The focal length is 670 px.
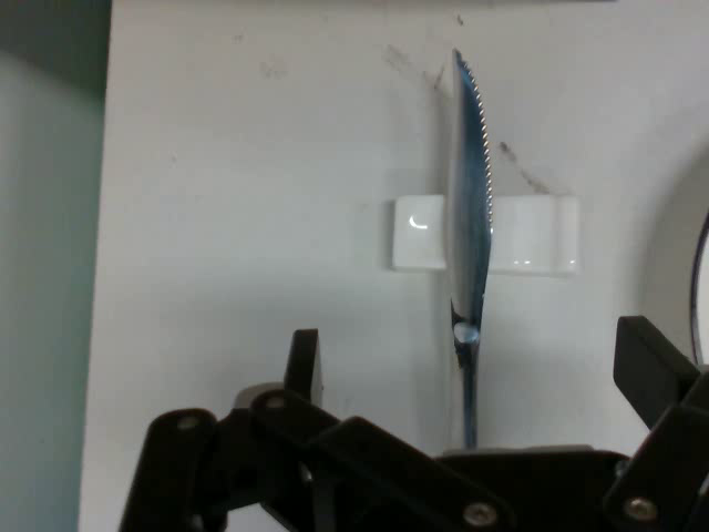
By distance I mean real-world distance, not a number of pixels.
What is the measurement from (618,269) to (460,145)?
8.2 centimetres

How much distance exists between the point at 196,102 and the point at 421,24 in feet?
0.37

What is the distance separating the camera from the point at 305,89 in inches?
12.31

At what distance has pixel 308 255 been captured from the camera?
12.03 inches

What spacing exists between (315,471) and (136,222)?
0.24m

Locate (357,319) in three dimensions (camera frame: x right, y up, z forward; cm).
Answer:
(0.1, -2.4, 29.8)

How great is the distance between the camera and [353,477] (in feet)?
0.35

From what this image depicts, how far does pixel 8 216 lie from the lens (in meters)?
0.41

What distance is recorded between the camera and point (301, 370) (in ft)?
0.50

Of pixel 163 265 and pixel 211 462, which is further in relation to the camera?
pixel 163 265

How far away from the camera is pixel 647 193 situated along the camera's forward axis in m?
0.28

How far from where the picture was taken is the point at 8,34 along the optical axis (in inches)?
15.41

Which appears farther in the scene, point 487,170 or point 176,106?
point 176,106

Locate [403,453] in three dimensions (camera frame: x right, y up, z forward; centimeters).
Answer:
(0.8, -3.0, 10.8)

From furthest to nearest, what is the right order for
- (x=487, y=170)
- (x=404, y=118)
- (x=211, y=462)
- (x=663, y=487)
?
1. (x=404, y=118)
2. (x=487, y=170)
3. (x=211, y=462)
4. (x=663, y=487)

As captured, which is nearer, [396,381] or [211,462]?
[211,462]

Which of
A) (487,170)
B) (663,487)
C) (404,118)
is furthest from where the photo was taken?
(404,118)

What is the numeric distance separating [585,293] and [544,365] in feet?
0.11

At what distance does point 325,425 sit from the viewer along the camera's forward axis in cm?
12.4

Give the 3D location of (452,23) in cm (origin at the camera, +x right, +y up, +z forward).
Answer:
(4.3, 10.7, 30.0)

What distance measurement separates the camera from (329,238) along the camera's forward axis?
0.30m

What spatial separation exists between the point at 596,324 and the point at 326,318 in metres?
0.11

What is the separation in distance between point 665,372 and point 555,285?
13.3 cm
